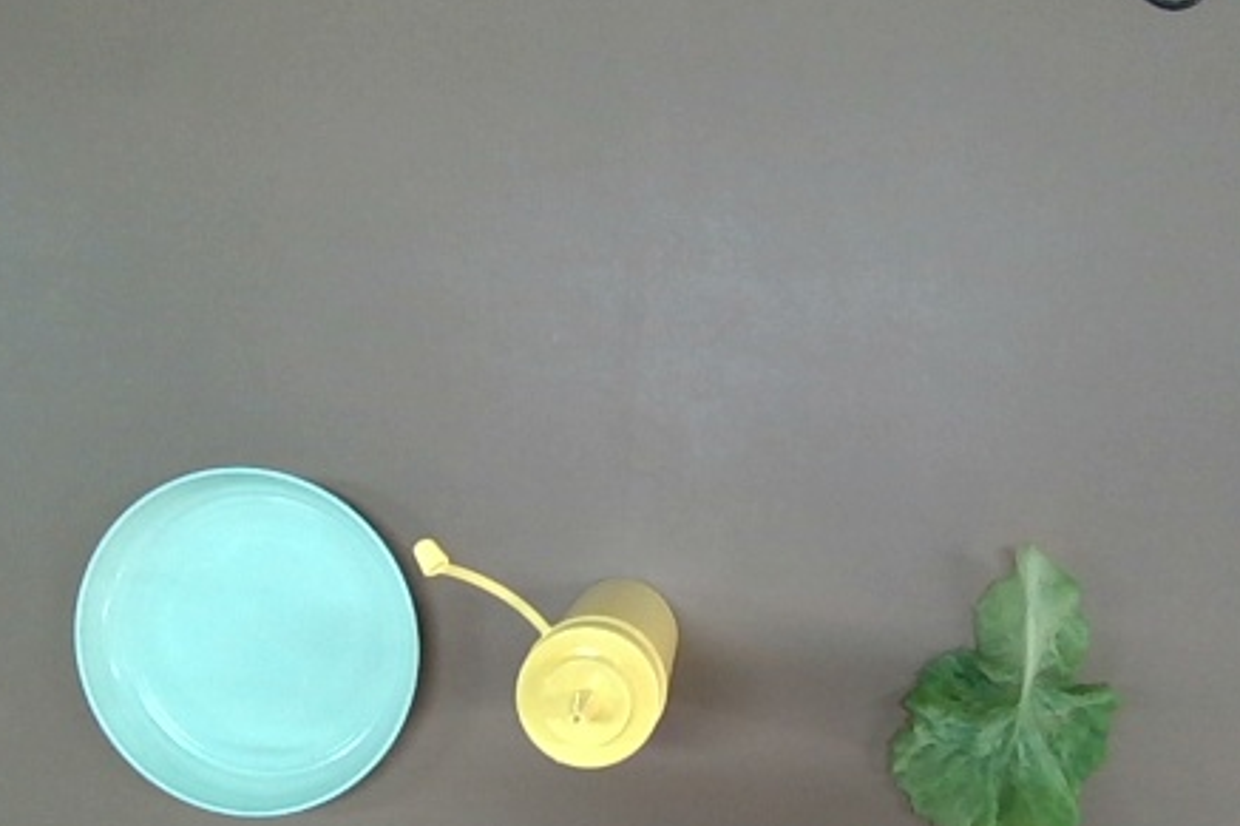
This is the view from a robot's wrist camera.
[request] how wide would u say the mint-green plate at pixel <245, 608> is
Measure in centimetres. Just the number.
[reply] 19.6
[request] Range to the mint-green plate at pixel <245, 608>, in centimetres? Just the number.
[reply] 63.0
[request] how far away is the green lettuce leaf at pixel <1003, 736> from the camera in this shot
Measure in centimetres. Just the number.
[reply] 60.3
